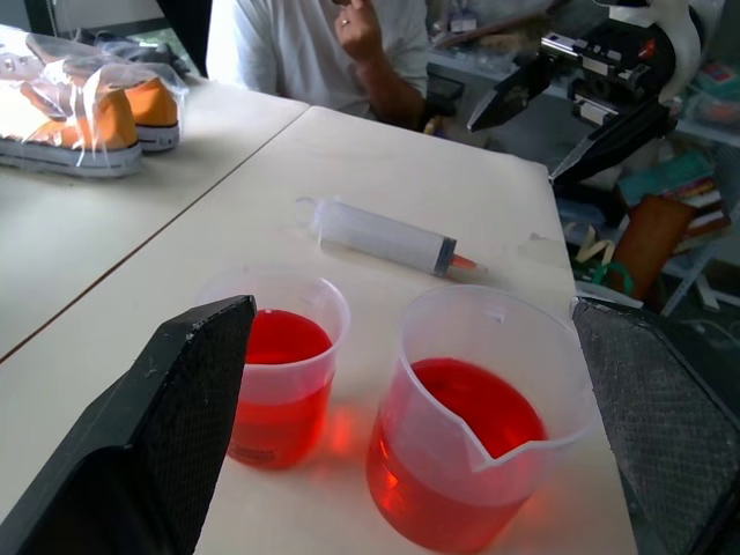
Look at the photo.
> What distance is there between the point at x=91, y=102 and the point at x=330, y=452 (cm)? Return JSON.
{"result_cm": 38.0}
> Checking: how far is the point at x=419, y=68 from the point at x=634, y=118 (cm)? Return JSON.
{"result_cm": 85.4}
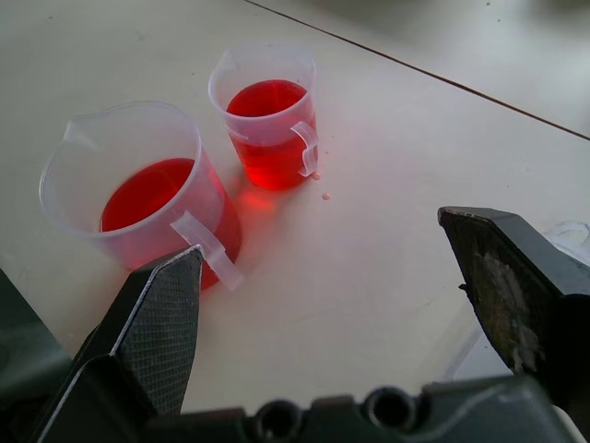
> What distance is there between the point at x=136, y=392 and the point at x=237, y=66 (cm)? Return JSON.
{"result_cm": 24.5}
> Checking: how far is the point at x=487, y=237 from the point at x=266, y=195 (cm)? Return JSON.
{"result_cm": 22.6}
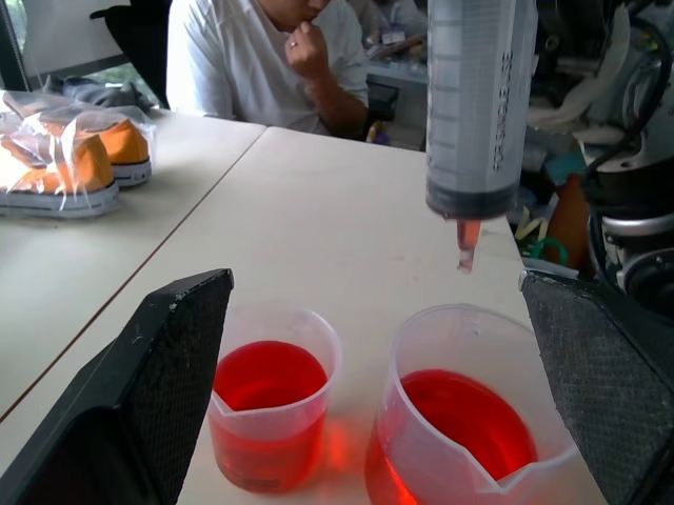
> What distance is there between the point at x=18, y=431 and the point at x=590, y=195 (cm)? Return JSON.
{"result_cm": 40.7}
> Checking: how far is the point at x=26, y=365 from the point at x=41, y=201 (cm)? Return JSON.
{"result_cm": 19.6}
